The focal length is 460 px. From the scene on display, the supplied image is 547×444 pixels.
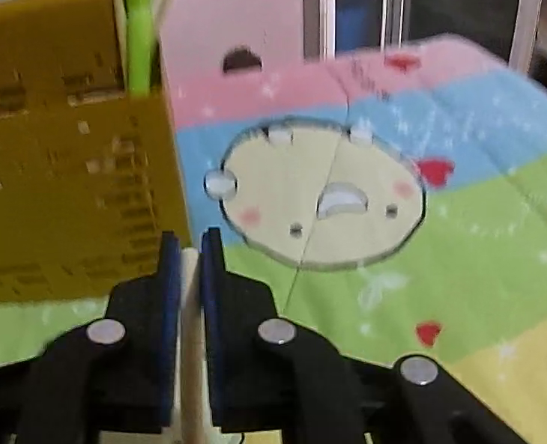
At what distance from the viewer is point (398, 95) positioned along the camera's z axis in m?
0.390

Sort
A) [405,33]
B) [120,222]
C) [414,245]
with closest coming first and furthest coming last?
[120,222], [414,245], [405,33]

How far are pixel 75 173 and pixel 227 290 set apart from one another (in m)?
0.138

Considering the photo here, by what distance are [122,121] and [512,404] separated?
23.7 cm

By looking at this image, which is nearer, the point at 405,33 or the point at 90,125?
the point at 90,125

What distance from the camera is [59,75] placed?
238 millimetres

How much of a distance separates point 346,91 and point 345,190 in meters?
0.123

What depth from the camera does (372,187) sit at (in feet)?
1.032

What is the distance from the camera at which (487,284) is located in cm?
25.2

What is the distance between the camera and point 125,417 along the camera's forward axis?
0.066m

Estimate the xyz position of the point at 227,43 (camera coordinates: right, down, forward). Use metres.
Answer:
(-0.128, -0.522, 1.280)

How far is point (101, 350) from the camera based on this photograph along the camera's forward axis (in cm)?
7.1

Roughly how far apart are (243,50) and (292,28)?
0.642ft

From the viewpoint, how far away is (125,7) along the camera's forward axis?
0.220 meters

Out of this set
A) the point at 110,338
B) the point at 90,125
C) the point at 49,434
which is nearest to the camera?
the point at 49,434

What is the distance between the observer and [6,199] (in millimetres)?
202

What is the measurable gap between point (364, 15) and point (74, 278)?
1.482 meters

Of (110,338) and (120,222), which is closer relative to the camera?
(110,338)

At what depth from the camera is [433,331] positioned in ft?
0.777

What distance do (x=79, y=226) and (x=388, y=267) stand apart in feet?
0.574

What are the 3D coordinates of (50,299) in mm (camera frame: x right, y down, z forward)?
(-132, 53, 257)

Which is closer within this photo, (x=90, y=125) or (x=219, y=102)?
(x=90, y=125)

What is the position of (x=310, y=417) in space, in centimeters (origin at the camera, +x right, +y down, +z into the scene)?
(0.6, 2.8, 6.2)
